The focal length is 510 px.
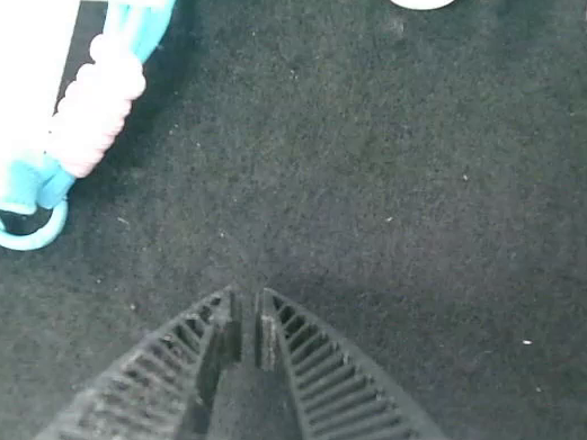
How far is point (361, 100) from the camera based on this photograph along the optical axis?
158 mm

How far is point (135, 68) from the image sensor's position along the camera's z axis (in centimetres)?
15.0

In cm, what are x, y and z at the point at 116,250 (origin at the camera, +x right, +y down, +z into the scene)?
(-5.4, 0.9, 15.6)

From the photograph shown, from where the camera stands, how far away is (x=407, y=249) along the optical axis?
15.1 cm

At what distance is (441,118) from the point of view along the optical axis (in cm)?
15.6

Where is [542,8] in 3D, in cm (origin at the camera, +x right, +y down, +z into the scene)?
(7.6, -6.5, 15.9)

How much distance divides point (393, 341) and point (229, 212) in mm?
63

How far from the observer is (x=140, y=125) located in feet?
0.523

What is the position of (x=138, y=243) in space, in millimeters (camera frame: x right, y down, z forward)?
(-48, 7, 156)

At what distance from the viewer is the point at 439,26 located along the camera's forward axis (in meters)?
0.160

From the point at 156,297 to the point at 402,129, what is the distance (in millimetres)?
91

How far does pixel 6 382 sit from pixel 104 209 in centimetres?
6.0

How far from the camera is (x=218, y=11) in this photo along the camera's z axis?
0.536 ft

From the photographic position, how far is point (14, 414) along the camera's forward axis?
151 millimetres

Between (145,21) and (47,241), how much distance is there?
2.85 inches

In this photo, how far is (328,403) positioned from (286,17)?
0.120 m

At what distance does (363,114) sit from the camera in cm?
15.7

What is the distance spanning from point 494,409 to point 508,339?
20 mm
